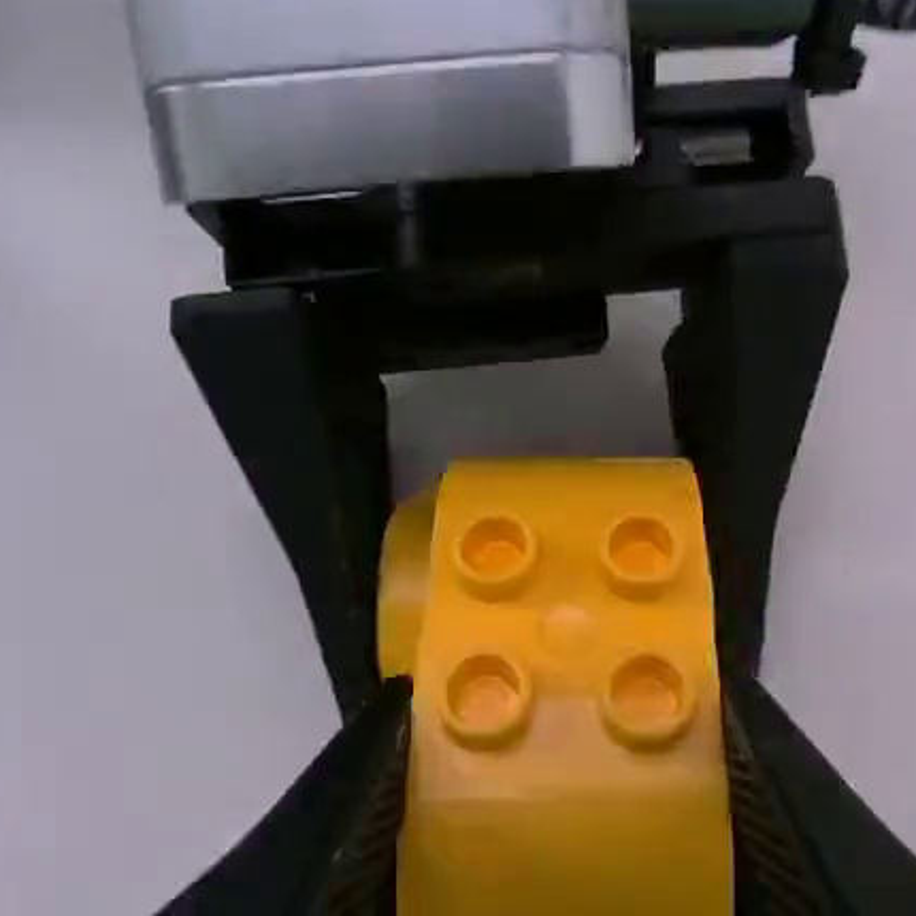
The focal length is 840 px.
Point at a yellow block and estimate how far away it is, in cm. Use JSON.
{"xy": [569, 778], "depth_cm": 8.1}
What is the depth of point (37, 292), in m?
0.227
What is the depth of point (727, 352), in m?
0.133
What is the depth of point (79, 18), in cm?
32.1
